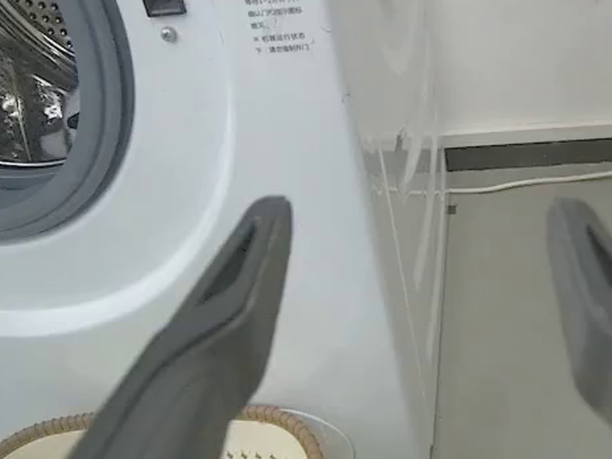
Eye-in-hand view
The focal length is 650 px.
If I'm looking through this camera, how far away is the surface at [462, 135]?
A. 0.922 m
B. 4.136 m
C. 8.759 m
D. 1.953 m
A. 0.922 m
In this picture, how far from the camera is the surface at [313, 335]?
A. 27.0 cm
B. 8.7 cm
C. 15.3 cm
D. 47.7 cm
D. 47.7 cm
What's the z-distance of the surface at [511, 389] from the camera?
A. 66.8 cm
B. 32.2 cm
A. 66.8 cm
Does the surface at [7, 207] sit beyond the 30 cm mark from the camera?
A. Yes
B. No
A. Yes
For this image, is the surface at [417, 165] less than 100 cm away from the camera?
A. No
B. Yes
B. Yes
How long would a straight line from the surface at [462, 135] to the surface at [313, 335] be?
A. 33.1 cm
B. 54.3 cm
B. 54.3 cm
